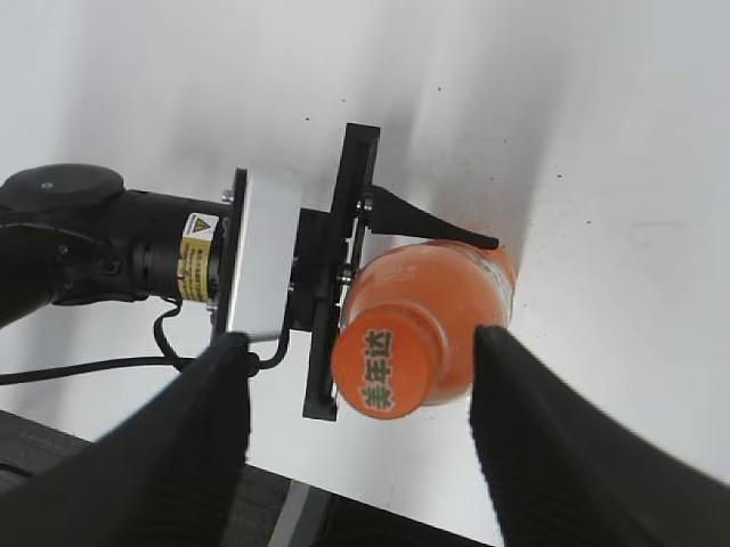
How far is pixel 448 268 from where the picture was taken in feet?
0.639

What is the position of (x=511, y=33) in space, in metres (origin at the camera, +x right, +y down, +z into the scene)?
(0.092, -0.140, 0.359)

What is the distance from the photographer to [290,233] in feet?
0.708

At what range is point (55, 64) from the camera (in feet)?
1.504

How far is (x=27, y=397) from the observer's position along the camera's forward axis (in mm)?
481

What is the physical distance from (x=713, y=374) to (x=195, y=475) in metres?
0.343

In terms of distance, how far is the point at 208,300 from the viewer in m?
0.289

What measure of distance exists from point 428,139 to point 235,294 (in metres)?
0.210

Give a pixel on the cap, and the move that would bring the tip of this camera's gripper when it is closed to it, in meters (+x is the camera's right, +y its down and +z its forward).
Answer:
(383, 366), offset (0.005, 0.004, 0.026)

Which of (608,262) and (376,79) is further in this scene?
(376,79)

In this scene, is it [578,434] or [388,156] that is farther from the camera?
[388,156]

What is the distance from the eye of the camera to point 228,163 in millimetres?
421

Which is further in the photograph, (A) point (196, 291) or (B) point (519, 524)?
(A) point (196, 291)

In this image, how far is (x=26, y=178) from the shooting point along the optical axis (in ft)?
0.924

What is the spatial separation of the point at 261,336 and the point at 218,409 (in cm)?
12.5

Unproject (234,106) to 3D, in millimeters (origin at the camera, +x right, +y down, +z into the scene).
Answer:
(-99, -109, 417)

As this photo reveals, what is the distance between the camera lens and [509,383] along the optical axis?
3.71 inches

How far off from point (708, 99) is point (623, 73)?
0.050 meters
